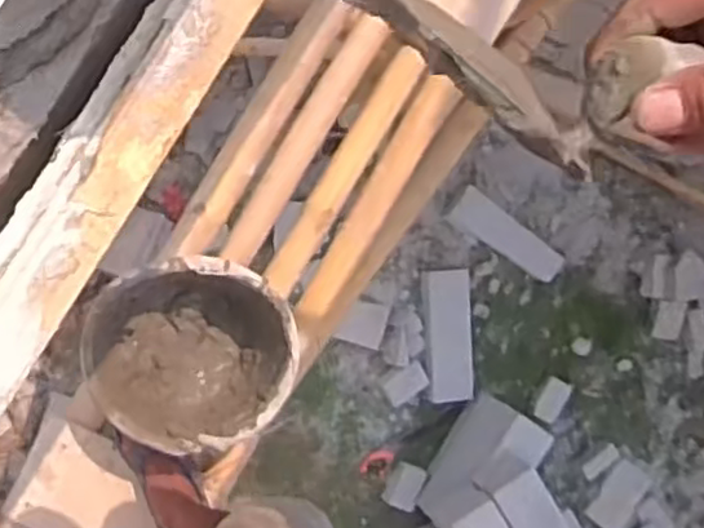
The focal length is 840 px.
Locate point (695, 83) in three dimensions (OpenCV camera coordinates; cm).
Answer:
(12.1, -6.7, 34.3)

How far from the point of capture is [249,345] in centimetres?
128.4

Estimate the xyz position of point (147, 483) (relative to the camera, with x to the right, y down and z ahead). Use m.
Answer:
(-0.305, 0.329, 1.235)

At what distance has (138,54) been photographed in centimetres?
36.8

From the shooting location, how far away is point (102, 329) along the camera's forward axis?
113.4cm

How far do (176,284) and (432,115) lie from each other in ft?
1.691

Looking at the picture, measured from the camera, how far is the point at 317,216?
1.363 m

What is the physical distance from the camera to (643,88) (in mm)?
349

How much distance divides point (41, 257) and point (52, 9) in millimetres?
110

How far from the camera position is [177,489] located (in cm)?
121.5

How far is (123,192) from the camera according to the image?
36.8 centimetres

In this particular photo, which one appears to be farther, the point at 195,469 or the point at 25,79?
the point at 195,469

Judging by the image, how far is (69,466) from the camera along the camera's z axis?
1.246 m

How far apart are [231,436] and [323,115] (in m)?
0.523

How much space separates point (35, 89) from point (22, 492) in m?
1.036

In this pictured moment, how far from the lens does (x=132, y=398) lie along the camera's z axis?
119.2 cm

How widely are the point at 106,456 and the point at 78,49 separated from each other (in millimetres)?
1019

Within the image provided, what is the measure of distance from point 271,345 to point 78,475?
0.371 metres

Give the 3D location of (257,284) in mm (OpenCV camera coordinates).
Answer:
(-133, 28, 1158)

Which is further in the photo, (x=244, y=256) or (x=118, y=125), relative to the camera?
(x=244, y=256)
